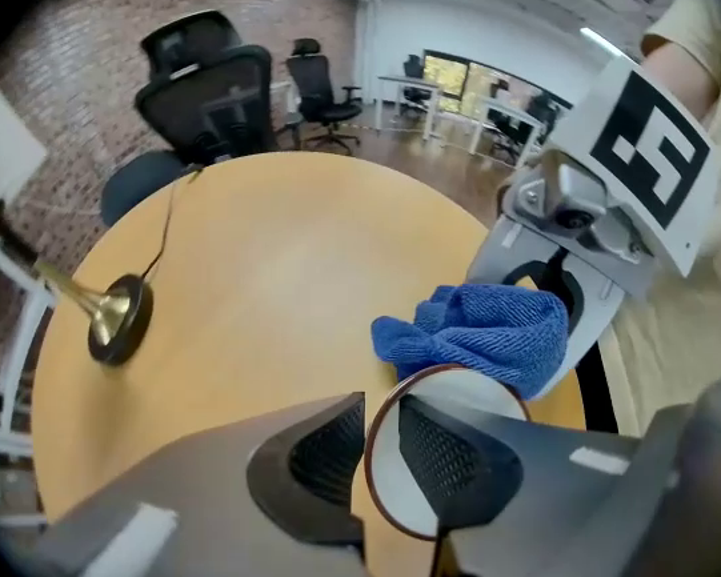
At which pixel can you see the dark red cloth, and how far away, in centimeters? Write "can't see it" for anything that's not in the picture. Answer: can't see it
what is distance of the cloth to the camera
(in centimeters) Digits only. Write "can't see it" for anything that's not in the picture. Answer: 8.0
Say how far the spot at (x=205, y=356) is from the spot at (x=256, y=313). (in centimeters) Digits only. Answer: 6.9
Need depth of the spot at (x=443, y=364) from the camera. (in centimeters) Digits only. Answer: 10.0
